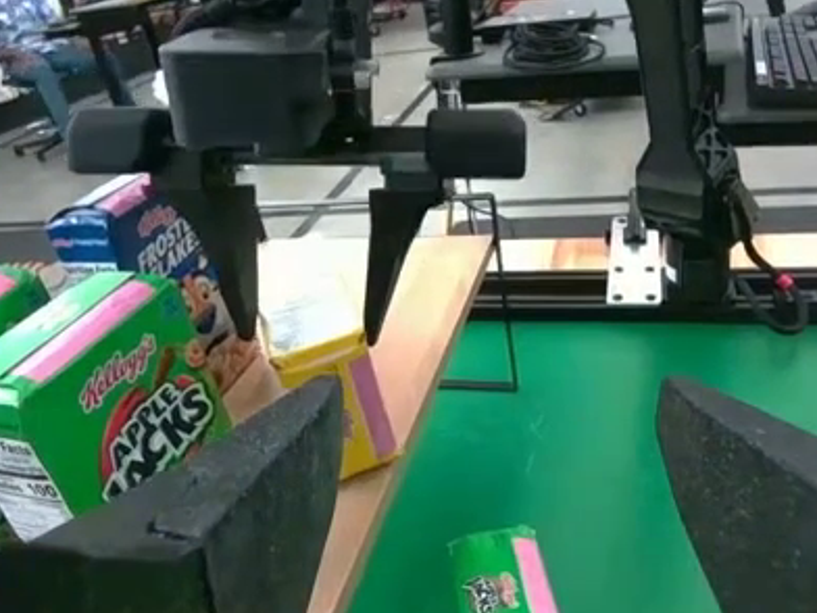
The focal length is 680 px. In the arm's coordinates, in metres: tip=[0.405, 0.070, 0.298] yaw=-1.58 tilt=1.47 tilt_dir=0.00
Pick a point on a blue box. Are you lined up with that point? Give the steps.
Blue box: pixel (113, 240)
Going straight down, the gripper lands: below the picture
Offset right in the picture ≈ -0.171 m
Offset up in the picture ≈ 0.203 m
Picture right, in the arm's axes = (cos(yaw), sin(yaw)) = (cos(-1.58), sin(-1.58)) = (-0.009, -1.000)
Picture up, in the arm's axes = (-sin(yaw), cos(yaw)) = (1.000, -0.009)
Move = offset right · picture right + offset up · picture up = -0.171 · (-0.009, -1.000) + 0.203 · (1.000, -0.009) = (0.205, 0.169) m
New position = tip + move = (0.405, 0.070) + (0.205, 0.169) = (0.610, 0.239) m
Distance to move = √(0.205² + 0.169²) = 0.266 m
Lined up (within 0.02 m)? 0.266 ≥ 0.02, so no
